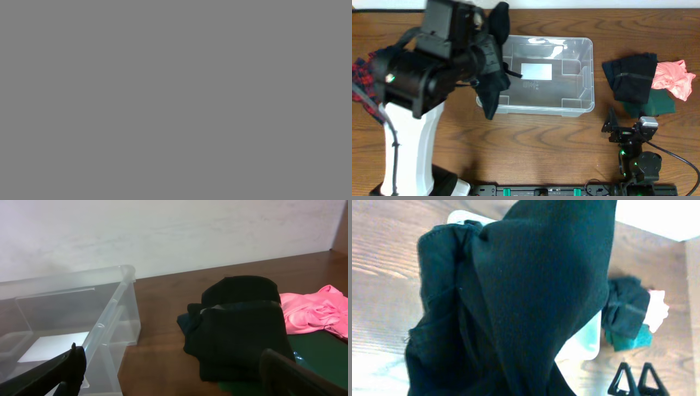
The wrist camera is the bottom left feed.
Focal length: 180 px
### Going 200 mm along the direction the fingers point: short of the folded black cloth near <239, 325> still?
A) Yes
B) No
B

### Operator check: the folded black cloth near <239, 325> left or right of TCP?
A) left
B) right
B

